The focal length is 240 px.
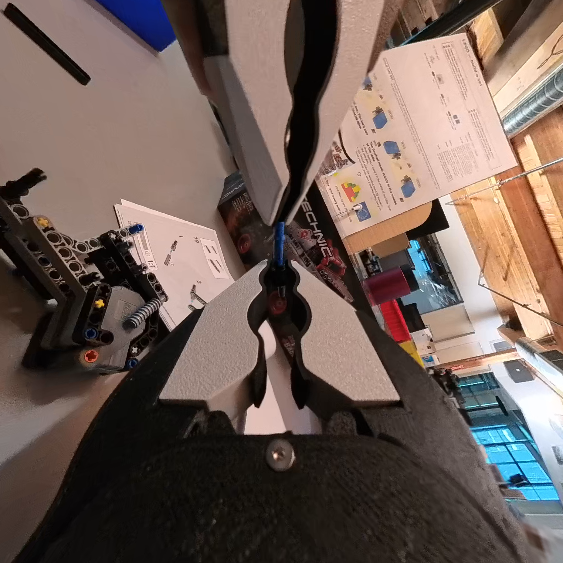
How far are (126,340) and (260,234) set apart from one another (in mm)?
231

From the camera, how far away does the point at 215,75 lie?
7.5 centimetres

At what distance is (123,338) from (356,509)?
143 mm

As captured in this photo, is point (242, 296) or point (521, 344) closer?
point (242, 296)

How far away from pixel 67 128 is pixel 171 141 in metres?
0.138

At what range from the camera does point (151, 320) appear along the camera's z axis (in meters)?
0.165

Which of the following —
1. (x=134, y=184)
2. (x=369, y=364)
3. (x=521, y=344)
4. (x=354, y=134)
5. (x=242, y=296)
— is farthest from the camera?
(x=521, y=344)

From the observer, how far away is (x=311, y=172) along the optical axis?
10.4 centimetres

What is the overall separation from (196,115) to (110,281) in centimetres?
37.1

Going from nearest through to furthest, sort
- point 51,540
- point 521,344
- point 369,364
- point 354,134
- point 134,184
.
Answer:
point 51,540 < point 369,364 < point 134,184 < point 354,134 < point 521,344

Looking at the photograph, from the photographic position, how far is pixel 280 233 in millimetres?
123

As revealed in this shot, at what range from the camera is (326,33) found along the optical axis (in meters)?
0.083

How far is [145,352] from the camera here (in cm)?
17.7

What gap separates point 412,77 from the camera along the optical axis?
1.503 ft

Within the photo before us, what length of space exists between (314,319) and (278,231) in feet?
0.173

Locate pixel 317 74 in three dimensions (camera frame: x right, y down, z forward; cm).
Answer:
(1.3, -7.4, 8.9)

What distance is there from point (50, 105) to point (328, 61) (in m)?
0.229

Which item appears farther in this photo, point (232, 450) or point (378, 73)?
point (378, 73)

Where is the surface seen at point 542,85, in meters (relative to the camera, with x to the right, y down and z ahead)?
(2.367, -1.779, 2.276)

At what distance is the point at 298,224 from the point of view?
0.320m

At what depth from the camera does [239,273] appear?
0.340 meters

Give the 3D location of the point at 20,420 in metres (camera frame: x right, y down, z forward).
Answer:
(-0.125, 0.066, 0.114)

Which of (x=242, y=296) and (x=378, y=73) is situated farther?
(x=378, y=73)
